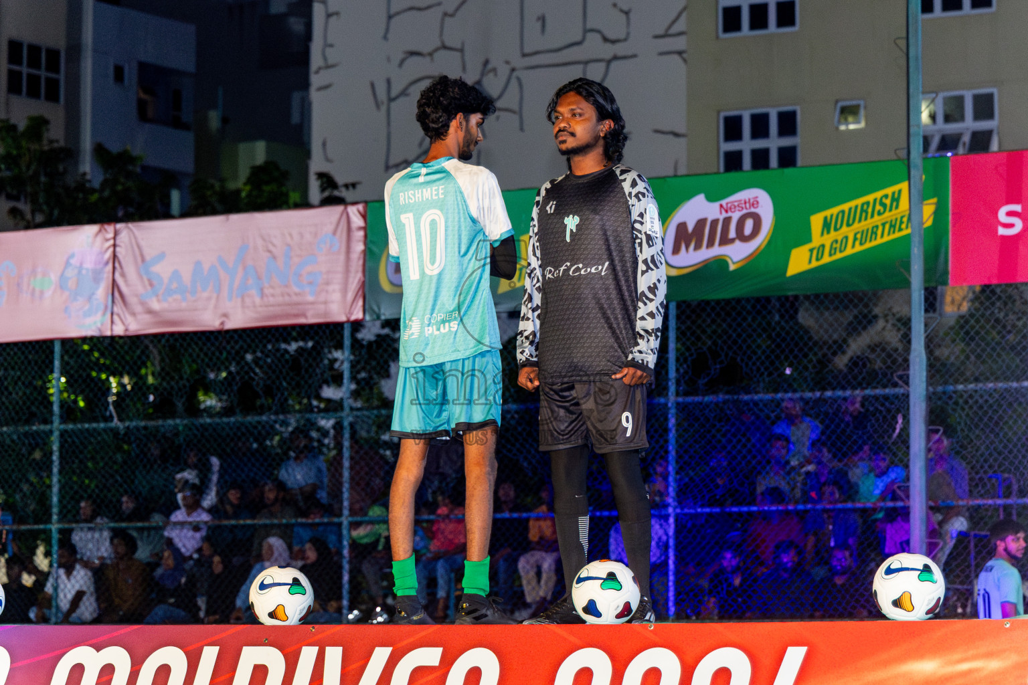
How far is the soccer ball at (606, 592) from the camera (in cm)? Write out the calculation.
Edges: (571, 592), (639, 592)
Physical size ≈ 20.8 cm
Apparent size = 639 − 571 = 68 px
Focal length ≈ 2490 px
Depth = focal length × physical size ÷ apparent size = 2490 × 20.8 ÷ 68 = 761.6 cm
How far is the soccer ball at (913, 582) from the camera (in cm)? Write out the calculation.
Edges: (872, 586), (945, 586)
Physical size ≈ 21.3 cm
Apparent size = 945 − 872 = 73 px
Depth = focal length × physical size ÷ apparent size = 2490 × 21.3 ÷ 73 = 726.5 cm
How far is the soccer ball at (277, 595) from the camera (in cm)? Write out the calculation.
Edges: (248, 595), (314, 595)
Physical size ≈ 21.6 cm
Apparent size = 314 − 248 = 66 px
Depth = focal length × physical size ÷ apparent size = 2490 × 21.6 ÷ 66 = 814.9 cm
